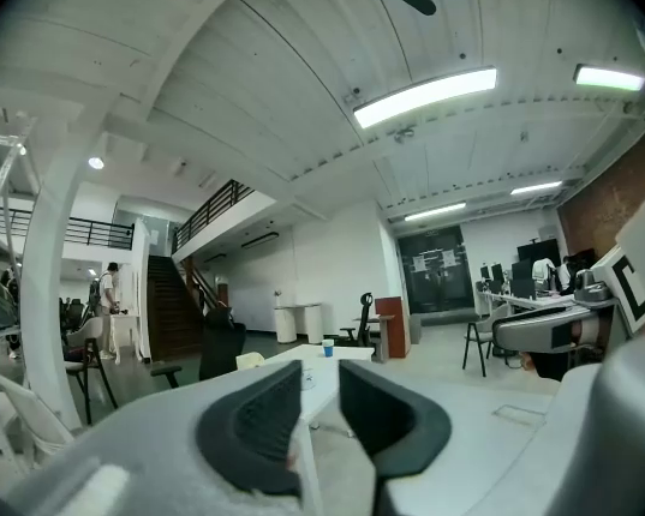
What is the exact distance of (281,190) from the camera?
2486 millimetres

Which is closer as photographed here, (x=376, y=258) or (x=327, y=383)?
(x=327, y=383)

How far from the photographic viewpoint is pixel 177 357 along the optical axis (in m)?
2.354

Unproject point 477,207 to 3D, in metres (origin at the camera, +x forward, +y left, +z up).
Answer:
(3.540, -3.697, 1.278)

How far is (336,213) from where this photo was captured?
12.073 feet

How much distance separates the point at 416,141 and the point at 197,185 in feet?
20.103

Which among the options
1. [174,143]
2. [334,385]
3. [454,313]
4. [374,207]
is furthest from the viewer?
[454,313]

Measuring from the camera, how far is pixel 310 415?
1.509 feet

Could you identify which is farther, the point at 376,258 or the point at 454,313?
the point at 454,313

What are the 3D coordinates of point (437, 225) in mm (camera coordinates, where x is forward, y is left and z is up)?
(4353, -3050, 910)

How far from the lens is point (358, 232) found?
3.384 meters

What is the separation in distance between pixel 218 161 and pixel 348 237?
8.203ft

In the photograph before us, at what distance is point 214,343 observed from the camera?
118.7 cm

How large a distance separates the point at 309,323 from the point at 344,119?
310.9 cm

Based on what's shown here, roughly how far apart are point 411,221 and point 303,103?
3.915 m

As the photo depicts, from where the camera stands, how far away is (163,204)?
4765 millimetres

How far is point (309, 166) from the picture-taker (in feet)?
7.737

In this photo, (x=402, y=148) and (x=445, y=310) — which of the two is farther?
(x=445, y=310)

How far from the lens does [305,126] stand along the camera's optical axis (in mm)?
1727

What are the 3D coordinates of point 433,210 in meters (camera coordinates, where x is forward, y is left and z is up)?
(3.033, -2.032, 0.897)

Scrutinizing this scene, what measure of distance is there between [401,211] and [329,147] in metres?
2.309

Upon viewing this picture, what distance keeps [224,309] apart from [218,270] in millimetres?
5197

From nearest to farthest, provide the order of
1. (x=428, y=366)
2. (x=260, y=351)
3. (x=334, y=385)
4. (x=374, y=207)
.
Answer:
(x=334, y=385) → (x=428, y=366) → (x=260, y=351) → (x=374, y=207)
